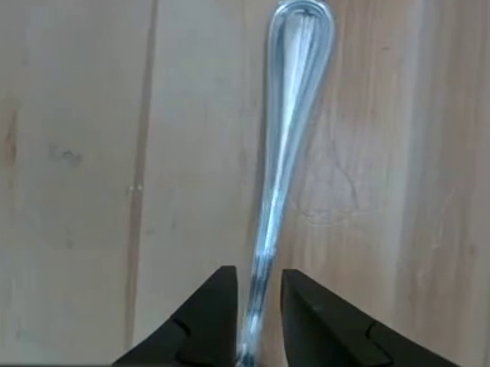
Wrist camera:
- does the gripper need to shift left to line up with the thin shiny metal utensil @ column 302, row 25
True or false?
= false
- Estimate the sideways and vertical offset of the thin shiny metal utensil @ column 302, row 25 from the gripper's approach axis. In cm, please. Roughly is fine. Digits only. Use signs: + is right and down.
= [2, -7]
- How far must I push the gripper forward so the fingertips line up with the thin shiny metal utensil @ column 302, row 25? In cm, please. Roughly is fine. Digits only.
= 5
